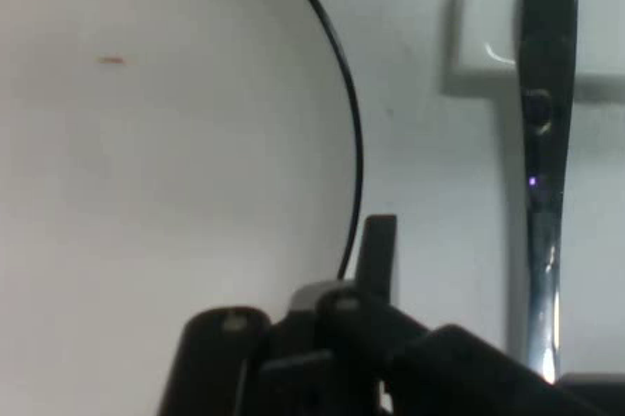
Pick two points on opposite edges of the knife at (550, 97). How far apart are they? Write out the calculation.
Actual size ≈ 1.5 cm
Endpoints: (521, 96), (571, 98)
Size in pixels = √((571 − 521)² + (98 − 96)²) = 50 px
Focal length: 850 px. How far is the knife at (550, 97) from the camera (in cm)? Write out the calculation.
Distance = focal length × actual size / size in pixels = 850 × 1.5 / 50 = 25.5 cm
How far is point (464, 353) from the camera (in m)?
0.109
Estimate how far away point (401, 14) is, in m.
0.273
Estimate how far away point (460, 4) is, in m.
0.259
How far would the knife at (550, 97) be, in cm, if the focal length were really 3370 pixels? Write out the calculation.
Distance = focal length × actual size / size in pixels = 3370 × 1.5 / 50 = 101.1 cm
